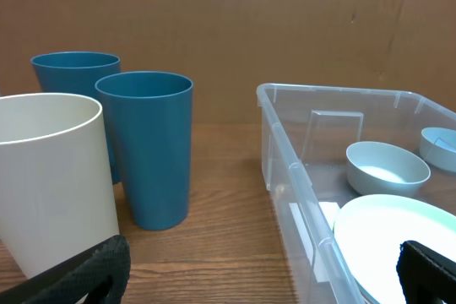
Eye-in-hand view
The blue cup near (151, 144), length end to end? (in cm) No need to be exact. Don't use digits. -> eighteen centimetres
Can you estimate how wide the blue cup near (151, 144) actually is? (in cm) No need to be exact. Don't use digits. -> eight centimetres
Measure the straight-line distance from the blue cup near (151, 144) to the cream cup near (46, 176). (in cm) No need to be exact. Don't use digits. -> ten centimetres
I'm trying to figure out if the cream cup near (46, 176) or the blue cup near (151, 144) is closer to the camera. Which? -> the cream cup
